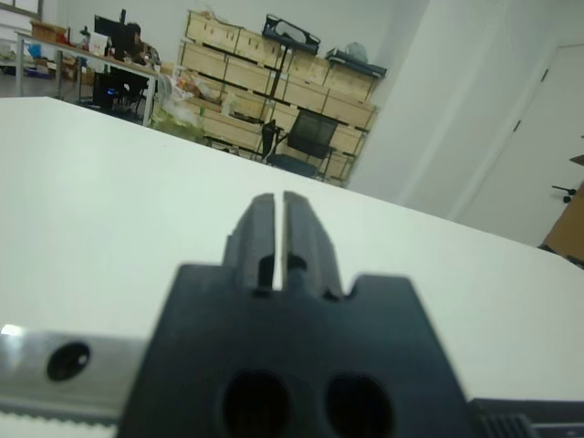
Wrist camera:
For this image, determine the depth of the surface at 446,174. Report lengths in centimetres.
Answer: 240 cm.
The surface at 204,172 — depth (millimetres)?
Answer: 434 mm.
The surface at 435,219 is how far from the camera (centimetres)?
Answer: 62 cm.
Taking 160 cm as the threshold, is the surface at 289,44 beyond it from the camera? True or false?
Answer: True.
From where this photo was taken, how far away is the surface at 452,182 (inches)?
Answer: 94 in.
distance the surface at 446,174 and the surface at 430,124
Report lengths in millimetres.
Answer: 468 mm.
